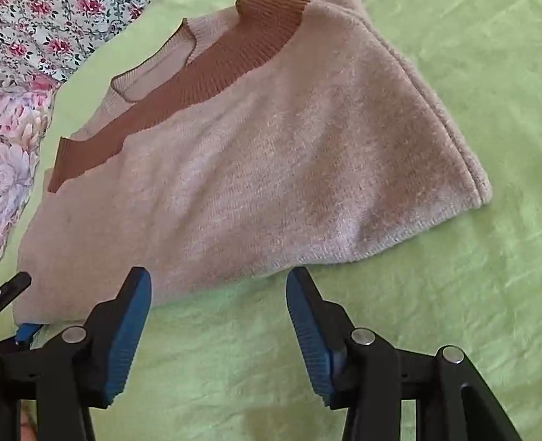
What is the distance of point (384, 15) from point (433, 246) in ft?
0.600

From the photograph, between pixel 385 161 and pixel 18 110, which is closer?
pixel 385 161

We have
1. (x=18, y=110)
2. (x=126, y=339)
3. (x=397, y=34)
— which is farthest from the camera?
(x=18, y=110)

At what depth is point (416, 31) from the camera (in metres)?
0.179

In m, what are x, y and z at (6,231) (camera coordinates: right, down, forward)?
(-0.523, 0.035, 0.488)

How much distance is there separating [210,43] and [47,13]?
1.256ft

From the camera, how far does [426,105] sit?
5.23 inches

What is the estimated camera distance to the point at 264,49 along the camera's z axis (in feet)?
0.817

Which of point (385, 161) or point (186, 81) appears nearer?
point (385, 161)

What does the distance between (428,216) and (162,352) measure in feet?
0.573

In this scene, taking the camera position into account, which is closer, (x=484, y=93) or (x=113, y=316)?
(x=113, y=316)

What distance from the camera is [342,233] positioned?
14.4cm

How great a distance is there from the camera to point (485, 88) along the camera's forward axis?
5.29 inches

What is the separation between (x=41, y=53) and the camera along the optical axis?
465mm

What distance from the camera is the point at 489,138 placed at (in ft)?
0.415

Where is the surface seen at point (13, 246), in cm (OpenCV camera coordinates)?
(-46.3, 6.0, 45.1)

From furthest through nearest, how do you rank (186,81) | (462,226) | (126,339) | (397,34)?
(186,81) > (397,34) > (462,226) > (126,339)

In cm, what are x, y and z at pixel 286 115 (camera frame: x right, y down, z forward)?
(1.0, -6.2, 18.8)

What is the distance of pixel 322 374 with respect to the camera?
0.254ft

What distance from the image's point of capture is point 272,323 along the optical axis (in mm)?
166

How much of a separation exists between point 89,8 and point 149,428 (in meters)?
0.580

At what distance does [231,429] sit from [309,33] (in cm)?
26.4

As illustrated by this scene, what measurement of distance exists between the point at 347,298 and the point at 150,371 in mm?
137
